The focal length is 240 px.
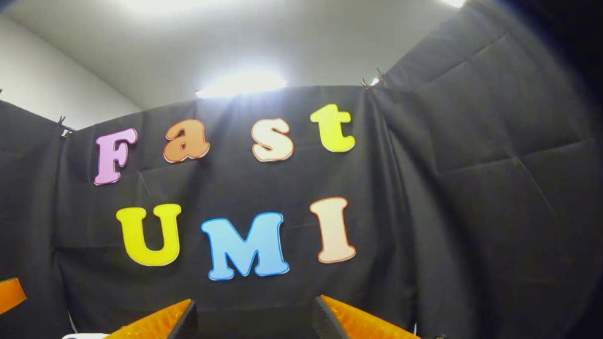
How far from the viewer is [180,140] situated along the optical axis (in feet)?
3.264

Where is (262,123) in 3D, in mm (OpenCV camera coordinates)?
(-180, -256, 1101)

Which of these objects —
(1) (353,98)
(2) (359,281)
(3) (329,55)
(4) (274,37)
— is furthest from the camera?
(3) (329,55)

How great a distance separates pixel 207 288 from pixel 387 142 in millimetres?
1125

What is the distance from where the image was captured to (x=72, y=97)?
151.7 cm

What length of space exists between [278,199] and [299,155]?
249 millimetres

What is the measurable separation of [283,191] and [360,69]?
2.494m

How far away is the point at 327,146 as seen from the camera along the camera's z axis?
109.9cm

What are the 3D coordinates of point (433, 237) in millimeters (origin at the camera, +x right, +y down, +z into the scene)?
(523, 262, 762)

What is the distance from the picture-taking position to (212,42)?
200.8cm

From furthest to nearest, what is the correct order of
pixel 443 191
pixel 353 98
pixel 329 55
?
pixel 329 55 > pixel 353 98 > pixel 443 191

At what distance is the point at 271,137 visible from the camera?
3.539 feet

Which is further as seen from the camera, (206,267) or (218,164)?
(218,164)

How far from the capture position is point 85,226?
2.449 ft

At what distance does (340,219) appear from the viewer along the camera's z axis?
983 millimetres

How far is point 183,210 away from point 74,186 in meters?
0.682

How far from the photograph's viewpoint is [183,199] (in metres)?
0.908

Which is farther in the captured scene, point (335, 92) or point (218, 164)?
point (335, 92)

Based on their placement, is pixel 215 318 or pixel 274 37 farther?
pixel 274 37

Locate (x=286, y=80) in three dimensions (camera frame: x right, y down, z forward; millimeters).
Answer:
(-144, -1342, 2919)

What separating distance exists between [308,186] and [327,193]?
8.6cm

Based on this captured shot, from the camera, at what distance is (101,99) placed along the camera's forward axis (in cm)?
196.8

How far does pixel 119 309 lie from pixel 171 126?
3.559 ft
